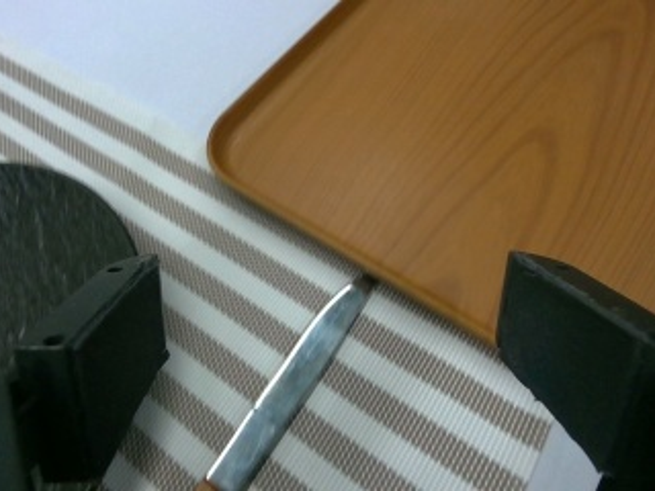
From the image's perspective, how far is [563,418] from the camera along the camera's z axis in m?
0.084

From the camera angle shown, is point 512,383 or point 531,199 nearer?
point 512,383

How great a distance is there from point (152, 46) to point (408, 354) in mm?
265

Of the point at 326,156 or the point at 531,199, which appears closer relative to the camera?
the point at 531,199

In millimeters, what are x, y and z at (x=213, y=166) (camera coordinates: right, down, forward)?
(-58, -40, 224)

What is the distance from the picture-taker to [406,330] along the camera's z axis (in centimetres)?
19.0

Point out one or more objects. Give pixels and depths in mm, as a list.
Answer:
- blade [293,385]: 180 mm

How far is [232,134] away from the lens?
9.60 inches

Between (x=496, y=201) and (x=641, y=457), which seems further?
(x=496, y=201)

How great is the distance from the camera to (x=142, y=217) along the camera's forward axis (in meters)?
0.226

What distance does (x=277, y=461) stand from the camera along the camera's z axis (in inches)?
6.58

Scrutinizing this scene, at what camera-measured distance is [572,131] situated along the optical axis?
233mm

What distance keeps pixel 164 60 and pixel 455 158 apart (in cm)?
20.0

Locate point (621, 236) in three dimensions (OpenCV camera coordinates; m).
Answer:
(0.128, -0.004, 0.202)

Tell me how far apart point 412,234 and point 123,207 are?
0.493ft

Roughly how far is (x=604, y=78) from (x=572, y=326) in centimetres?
22.5

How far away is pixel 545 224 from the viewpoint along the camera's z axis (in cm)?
20.7

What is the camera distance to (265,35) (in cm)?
29.4
